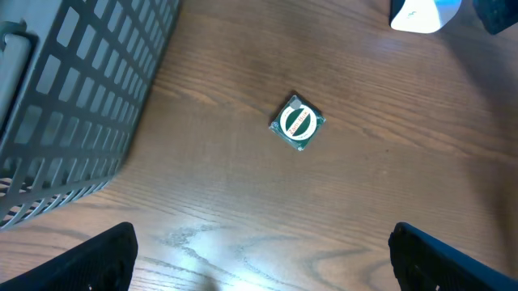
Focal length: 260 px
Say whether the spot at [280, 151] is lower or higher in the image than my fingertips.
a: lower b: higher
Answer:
b
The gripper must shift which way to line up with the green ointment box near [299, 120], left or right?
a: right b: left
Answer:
a
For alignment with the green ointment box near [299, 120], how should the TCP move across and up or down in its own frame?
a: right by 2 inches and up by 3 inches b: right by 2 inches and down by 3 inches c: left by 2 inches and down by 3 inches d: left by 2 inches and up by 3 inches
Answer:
b
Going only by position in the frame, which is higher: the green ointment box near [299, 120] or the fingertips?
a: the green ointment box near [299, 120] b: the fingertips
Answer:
a
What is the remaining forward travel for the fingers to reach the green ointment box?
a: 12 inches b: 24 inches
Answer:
a
